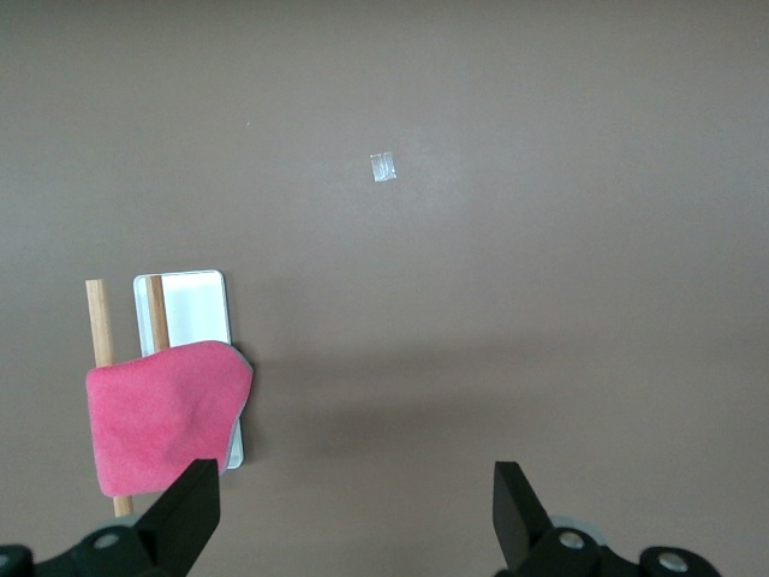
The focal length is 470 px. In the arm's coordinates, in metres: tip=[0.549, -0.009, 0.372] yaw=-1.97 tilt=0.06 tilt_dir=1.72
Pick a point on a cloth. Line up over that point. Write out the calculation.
Cloth: at (162, 415)
Going straight down, the gripper lands at: (396, 307)
Error right in the picture ≈ -0.220 m
Error up in the picture ≈ -0.083 m
Picture right, in the arm's axes = (cos(yaw), sin(yaw)) = (cos(-1.97), sin(-1.97)) = (-0.389, -0.921)
Picture up, in the arm's axes = (-sin(yaw), cos(yaw)) = (0.921, -0.389)
Move = error right × picture right + error up × picture up = -0.220 × (-0.389, -0.921) + (-0.083) × (0.921, -0.389) = (0.009, 0.235) m
New position = tip + move = (0.549, -0.009) + (0.009, 0.235) = (0.558, 0.226) m
Distance to move = √(0.009² + 0.235²) = 0.235 m
Lined up already (within 0.02 m)? 0.235 ≥ 0.02, so no
